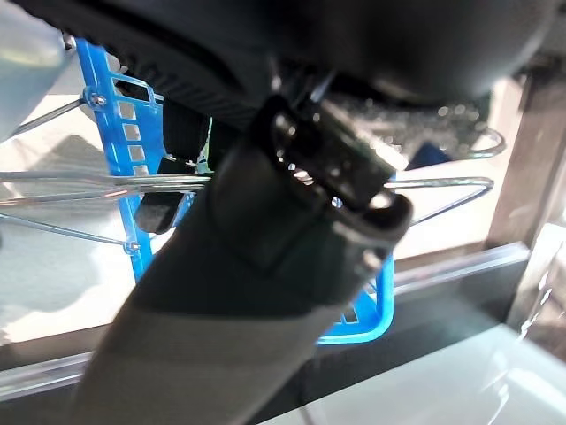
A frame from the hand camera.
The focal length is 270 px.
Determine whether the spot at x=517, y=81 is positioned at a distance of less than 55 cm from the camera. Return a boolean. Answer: false
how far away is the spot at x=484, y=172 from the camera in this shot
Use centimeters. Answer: Somewhere near 86.3 cm.
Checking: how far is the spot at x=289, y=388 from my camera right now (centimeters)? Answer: The depth is 66.6 cm.
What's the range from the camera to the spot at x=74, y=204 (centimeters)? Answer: Looks like 48.2 cm.
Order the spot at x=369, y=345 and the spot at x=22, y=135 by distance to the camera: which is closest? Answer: Looks like the spot at x=22, y=135.
